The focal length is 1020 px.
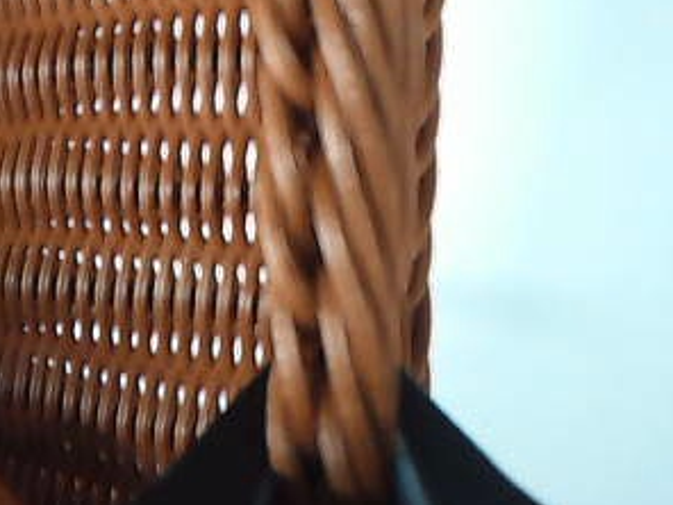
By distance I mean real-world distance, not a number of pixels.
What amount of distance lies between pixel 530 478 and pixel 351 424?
0.846ft

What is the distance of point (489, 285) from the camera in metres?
0.380

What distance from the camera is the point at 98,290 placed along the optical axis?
8.24 inches

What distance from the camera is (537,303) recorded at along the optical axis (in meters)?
0.367

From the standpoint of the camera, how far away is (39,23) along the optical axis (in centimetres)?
22.0

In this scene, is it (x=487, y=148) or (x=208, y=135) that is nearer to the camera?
(x=208, y=135)

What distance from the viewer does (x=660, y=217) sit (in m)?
0.352

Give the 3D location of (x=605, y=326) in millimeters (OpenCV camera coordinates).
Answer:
(91, 25, 350)

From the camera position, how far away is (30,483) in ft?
0.726

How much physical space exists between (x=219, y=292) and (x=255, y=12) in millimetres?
91

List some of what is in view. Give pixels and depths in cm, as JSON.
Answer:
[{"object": "basket wall", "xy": [87, 101], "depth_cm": 21.1}]

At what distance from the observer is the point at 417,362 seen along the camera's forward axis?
0.125 meters

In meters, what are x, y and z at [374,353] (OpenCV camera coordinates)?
(0.004, 0.010, 0.106)

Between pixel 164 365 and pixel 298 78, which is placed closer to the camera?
pixel 298 78

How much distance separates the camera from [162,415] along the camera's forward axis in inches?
7.81
